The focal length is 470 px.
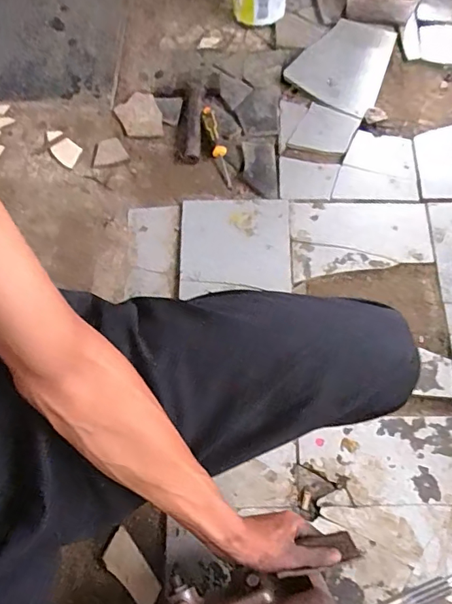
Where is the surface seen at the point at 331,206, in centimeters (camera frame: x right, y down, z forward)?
(18.6, -15.4, 89.4)

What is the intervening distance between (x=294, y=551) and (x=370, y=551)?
215 mm

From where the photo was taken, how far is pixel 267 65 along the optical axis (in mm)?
1082

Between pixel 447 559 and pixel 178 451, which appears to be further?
pixel 447 559

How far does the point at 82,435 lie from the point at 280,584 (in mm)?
291

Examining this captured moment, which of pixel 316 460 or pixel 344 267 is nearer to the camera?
pixel 316 460

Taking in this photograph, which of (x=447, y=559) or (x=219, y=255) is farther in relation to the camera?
(x=219, y=255)

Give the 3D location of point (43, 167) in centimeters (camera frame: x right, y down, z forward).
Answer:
(-34.5, -23.4, 93.6)

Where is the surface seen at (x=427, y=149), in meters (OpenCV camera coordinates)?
(0.375, -0.264, 0.968)

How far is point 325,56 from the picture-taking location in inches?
41.85

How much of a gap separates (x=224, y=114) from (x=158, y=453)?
774 millimetres

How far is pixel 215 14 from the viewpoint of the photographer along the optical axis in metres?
1.169

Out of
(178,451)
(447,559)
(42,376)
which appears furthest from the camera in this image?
(447,559)

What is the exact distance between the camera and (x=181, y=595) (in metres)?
0.463

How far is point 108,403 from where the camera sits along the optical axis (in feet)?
1.185

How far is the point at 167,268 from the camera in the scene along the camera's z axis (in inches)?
33.24

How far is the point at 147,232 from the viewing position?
0.872 m

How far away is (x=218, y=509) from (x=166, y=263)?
504 millimetres

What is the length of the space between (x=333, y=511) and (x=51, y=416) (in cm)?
45.6

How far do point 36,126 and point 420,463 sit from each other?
92.3cm

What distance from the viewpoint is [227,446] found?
44.3 cm

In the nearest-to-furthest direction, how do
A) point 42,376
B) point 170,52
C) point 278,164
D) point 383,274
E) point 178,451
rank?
point 42,376 < point 178,451 < point 383,274 < point 278,164 < point 170,52

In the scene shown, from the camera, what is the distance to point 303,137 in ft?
3.193
